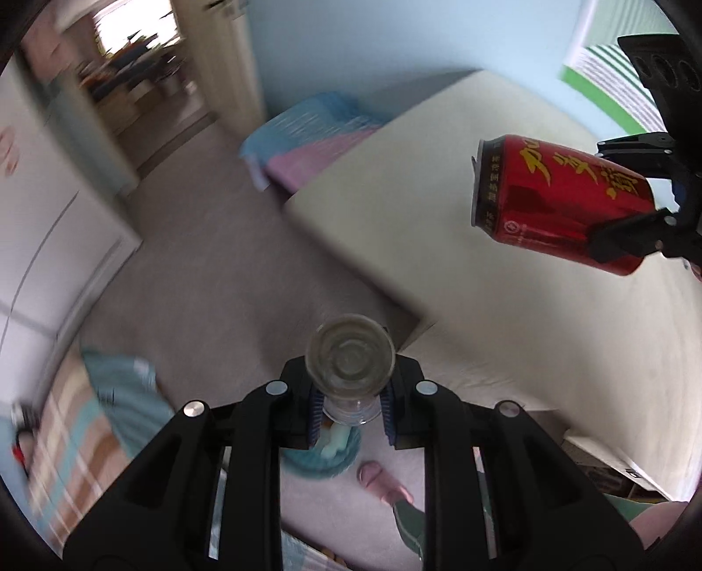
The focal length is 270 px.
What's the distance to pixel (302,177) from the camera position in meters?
roughly 0.712 m

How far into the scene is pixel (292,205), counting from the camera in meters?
roughly 0.306 m

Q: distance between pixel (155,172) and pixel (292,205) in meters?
roughly 1.769 m

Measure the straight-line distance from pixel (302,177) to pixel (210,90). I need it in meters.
roughly 1.370 m

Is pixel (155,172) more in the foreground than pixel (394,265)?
no

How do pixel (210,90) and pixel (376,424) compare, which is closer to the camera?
pixel (376,424)

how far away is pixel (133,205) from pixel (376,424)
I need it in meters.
roughly 1.809 m

